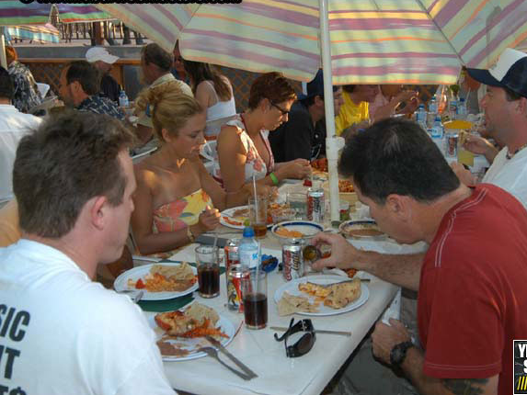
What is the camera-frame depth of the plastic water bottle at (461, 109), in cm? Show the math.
Opposite edges: (462, 98), (461, 119)
True span parallel to the image plane ≈ 27.1 cm
Apparent span = √((462 - 461)² + (119 - 98)²) = 21 px
Focal length ≈ 610 px
Depth = focal length × true span / apparent span = 610 × 27.1 / 21 = 787.2 cm
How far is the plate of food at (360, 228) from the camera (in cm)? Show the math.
Opposite edges: (339, 232), (383, 232)
True span parallel to the image plane ≈ 25.3 cm
Apparent span = 383 - 339 = 44 px
Depth = focal length × true span / apparent span = 610 × 25.3 / 44 = 350.8 cm
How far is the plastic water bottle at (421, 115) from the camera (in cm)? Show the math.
Opposite edges: (423, 104), (423, 128)
True span parallel to the image plane ≈ 27.1 cm
Apparent span = 128 - 104 = 24 px
Depth = focal length × true span / apparent span = 610 × 27.1 / 24 = 688.8 cm
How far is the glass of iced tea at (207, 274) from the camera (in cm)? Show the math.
Opposite edges: (206, 245), (210, 298)
True span parallel to the image plane ≈ 23.5 cm
Apparent span = √((210 - 206)² + (298 - 245)²) = 53 px
Depth = focal length × true span / apparent span = 610 × 23.5 / 53 = 270.5 cm
